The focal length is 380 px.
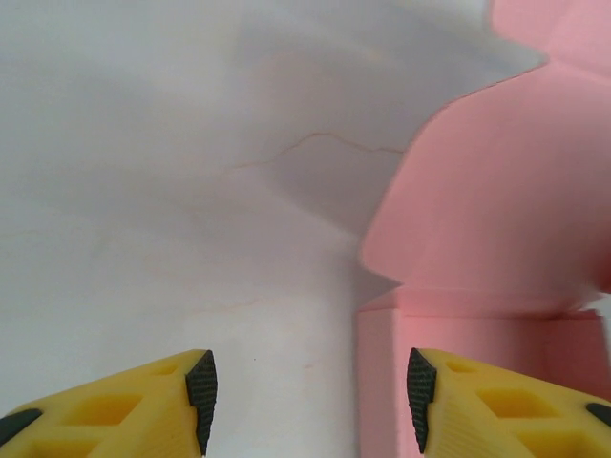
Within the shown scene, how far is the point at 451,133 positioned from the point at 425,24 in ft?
0.69

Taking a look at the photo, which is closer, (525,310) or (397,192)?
(397,192)

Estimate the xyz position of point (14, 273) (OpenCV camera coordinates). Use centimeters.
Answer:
(-11.8, 1.8, 15.0)

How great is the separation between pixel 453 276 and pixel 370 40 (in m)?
0.18

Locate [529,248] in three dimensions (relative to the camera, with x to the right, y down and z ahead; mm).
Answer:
(99, 9, 166)

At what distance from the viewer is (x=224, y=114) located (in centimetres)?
20.2

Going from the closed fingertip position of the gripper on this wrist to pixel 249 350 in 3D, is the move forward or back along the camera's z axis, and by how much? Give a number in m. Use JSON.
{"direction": "forward", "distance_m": 0.083}

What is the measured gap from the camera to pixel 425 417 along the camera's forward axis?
0.08m

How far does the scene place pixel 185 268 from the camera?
0.17 meters

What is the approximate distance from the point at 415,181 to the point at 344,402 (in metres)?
0.12

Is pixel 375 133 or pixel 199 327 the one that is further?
pixel 375 133

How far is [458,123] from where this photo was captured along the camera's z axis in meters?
0.12

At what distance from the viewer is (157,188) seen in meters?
0.18

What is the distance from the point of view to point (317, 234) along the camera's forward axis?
0.20 m

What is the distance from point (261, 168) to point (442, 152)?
10.6cm

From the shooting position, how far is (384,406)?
0.17 m

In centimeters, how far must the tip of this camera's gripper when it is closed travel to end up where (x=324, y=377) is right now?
10.1

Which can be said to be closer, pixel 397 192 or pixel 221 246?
pixel 397 192

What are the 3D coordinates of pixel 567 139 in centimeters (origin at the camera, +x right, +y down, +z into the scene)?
(9.1, -3.1, 12.9)

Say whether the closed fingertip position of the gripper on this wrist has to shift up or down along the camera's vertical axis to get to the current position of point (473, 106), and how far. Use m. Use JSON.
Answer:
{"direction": "up", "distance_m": 0.072}

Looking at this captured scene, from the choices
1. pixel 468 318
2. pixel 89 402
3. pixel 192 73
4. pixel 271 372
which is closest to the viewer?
pixel 89 402

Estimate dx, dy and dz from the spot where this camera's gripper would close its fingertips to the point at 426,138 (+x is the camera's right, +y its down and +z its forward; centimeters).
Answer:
(3.5, -6.2, 2.2)

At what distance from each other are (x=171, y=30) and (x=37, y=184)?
107mm

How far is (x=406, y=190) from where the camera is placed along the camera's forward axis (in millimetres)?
127

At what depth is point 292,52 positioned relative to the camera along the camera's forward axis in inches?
9.01

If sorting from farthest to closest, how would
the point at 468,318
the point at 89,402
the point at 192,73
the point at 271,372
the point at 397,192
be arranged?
1. the point at 468,318
2. the point at 192,73
3. the point at 271,372
4. the point at 397,192
5. the point at 89,402

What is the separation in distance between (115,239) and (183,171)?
4.5cm
